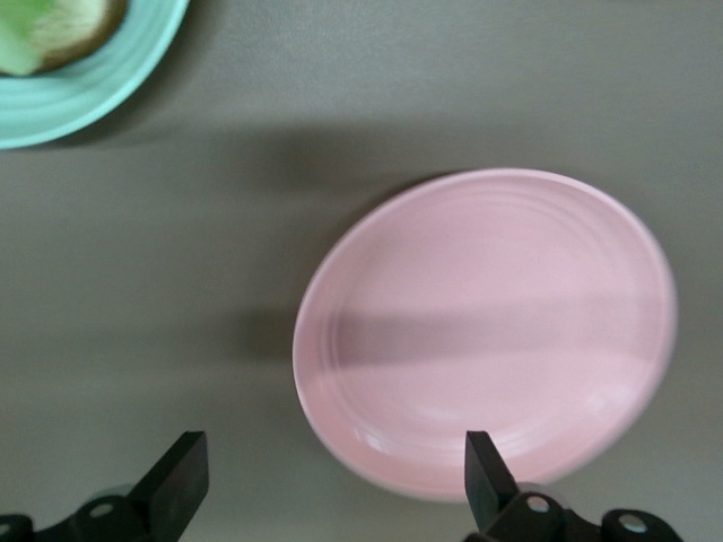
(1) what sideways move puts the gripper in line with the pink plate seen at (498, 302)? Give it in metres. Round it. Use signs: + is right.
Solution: +0.08
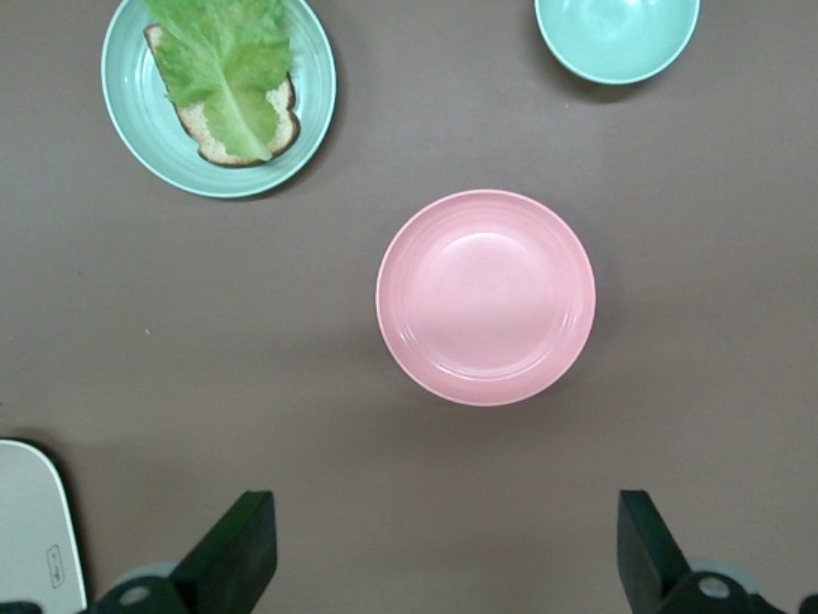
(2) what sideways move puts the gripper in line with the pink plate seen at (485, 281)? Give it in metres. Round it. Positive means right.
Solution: +0.01
